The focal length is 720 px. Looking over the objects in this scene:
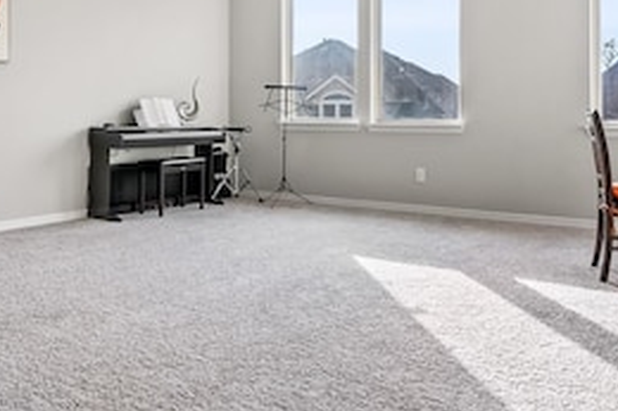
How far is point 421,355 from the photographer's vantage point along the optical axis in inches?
114

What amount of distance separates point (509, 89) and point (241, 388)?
14.6 feet

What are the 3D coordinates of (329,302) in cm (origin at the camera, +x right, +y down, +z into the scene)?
(9, 46, 362)

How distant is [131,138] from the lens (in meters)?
6.07

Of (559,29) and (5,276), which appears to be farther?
(559,29)

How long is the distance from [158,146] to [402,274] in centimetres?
308

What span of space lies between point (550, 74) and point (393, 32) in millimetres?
1586

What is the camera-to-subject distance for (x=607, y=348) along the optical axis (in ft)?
9.85

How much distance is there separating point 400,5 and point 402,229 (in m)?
2.35

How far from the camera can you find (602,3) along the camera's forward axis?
579 centimetres

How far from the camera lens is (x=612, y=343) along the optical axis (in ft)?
10.0

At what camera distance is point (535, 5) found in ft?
19.6

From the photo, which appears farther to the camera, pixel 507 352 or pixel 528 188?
pixel 528 188

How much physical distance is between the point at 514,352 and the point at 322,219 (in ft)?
11.0

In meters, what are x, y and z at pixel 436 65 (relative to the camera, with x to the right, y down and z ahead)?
(1.17, -1.32, 6.62)

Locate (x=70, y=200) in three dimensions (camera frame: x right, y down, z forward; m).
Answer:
(-2.06, -0.06, 6.09)

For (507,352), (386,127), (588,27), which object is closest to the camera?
(507,352)

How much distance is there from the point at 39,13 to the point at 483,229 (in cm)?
399

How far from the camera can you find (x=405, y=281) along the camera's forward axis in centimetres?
406

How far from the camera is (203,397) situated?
2.42 m

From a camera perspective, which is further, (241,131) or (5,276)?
(241,131)

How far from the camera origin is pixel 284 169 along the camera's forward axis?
753 cm

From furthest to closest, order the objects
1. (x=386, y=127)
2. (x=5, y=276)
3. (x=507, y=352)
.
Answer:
1. (x=386, y=127)
2. (x=5, y=276)
3. (x=507, y=352)
